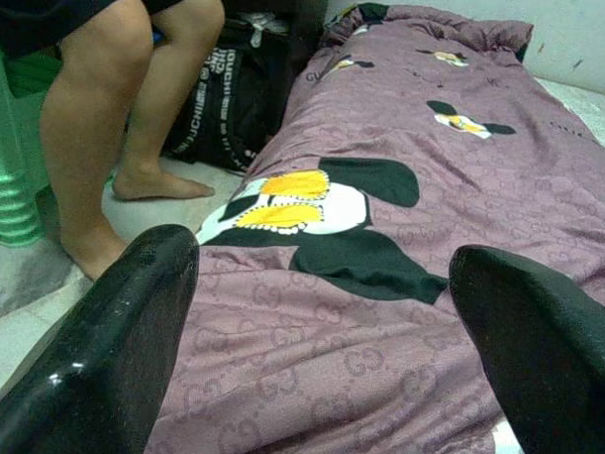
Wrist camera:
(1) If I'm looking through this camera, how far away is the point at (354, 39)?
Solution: 1079 millimetres
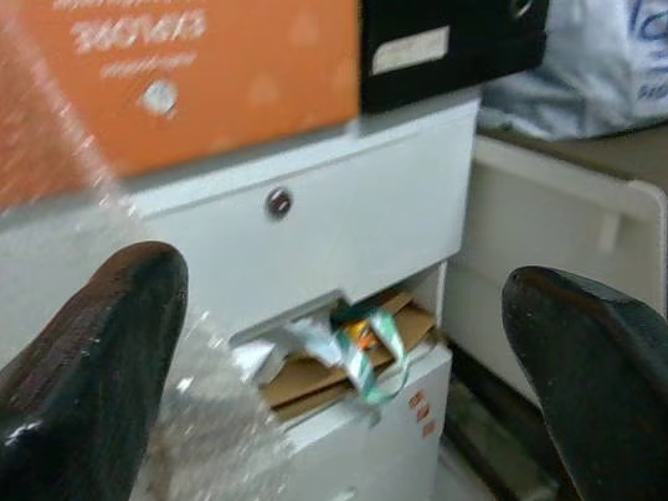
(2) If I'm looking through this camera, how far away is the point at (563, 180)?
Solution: 417 millimetres
